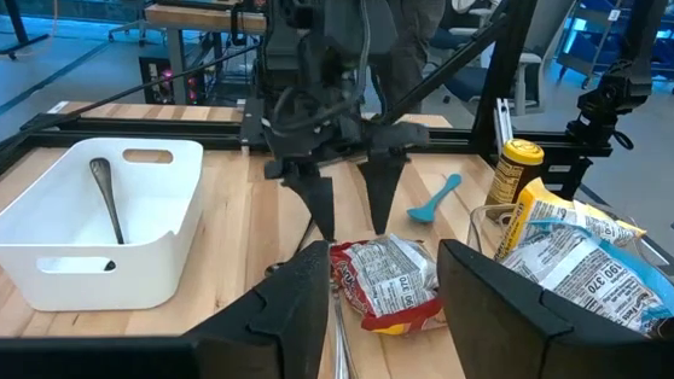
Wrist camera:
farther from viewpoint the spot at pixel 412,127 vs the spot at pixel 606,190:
the spot at pixel 606,190
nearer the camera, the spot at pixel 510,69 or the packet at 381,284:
the packet at 381,284
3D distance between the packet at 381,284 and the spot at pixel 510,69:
47.3 centimetres
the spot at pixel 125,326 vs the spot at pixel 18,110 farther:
the spot at pixel 18,110
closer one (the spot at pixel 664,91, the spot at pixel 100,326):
the spot at pixel 100,326
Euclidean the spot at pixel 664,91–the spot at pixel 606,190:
309.5 centimetres
